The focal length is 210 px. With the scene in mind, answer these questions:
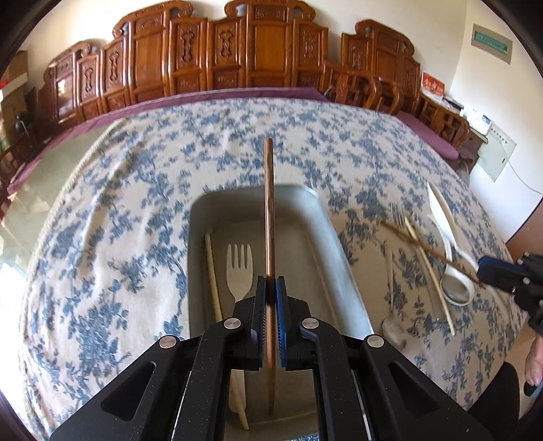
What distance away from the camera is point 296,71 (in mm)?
951

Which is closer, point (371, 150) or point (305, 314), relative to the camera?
point (305, 314)

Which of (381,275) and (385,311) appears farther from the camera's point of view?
(381,275)

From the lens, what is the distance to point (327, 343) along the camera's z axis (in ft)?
0.22

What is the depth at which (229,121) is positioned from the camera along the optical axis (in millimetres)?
411

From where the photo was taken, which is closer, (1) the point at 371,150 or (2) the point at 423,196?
(2) the point at 423,196

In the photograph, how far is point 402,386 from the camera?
4.5 centimetres

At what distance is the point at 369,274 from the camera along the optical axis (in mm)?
209

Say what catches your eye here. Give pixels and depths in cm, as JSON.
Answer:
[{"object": "cream fork", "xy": [239, 268], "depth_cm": 20.1}, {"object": "grey tray", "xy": [325, 221], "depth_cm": 18.5}]

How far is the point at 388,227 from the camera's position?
0.25m

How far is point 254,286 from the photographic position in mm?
192

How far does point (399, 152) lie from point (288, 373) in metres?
0.50

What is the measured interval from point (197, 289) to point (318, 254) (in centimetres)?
12.9

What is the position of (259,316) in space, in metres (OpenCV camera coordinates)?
(-0.005, 0.037, 0.085)

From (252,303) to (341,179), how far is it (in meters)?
0.27

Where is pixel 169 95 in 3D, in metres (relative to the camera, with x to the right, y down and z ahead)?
(-0.586, -0.784, 0.914)

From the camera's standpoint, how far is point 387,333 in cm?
16.7

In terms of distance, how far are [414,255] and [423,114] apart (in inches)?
60.14
